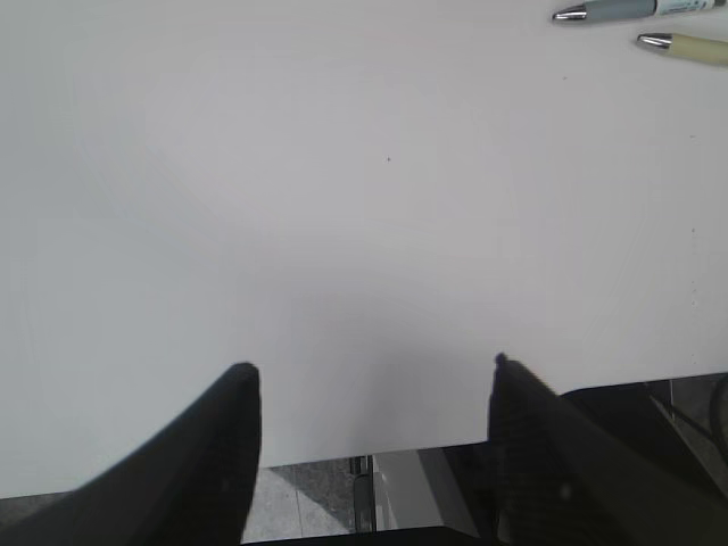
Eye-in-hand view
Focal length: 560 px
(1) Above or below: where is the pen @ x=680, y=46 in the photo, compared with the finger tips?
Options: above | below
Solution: above
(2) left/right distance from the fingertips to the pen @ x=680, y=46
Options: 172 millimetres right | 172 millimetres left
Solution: 172 millimetres right
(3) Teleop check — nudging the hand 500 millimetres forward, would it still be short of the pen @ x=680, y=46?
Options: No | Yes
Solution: No
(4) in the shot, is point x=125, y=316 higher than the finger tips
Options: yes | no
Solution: yes
